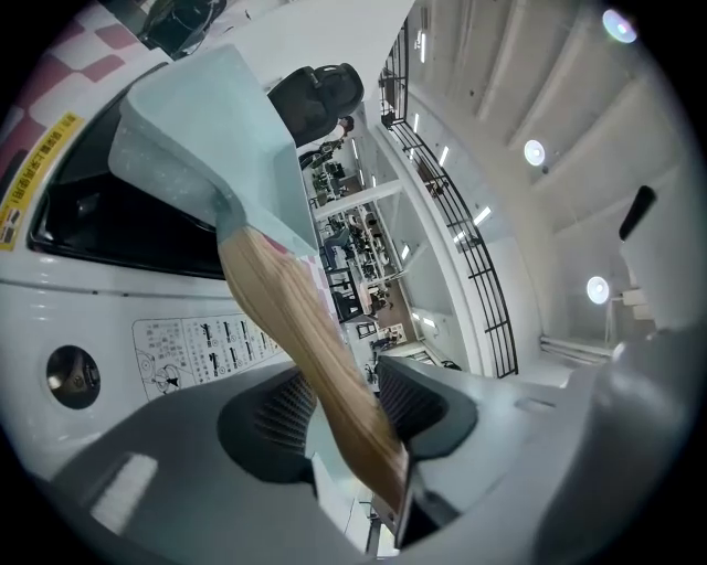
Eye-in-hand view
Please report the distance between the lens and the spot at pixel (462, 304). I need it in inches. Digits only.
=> 121.7
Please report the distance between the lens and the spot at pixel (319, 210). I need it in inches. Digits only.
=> 152.6
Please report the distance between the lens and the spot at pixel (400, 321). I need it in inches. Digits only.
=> 244.9
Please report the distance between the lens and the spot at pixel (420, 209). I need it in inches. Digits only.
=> 138.6
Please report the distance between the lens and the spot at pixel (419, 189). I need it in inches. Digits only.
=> 137.7
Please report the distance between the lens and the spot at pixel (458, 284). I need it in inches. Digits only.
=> 124.0
